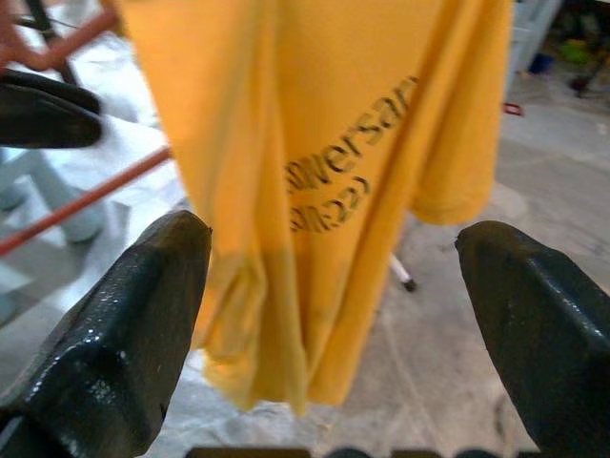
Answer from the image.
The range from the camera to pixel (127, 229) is 1.001 metres.
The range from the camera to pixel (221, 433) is 0.726 metres.
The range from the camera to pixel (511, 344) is 0.076 metres.
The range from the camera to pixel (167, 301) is 0.069 metres.
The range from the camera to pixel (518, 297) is 0.075 metres.
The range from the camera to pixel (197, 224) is 0.097 metres.
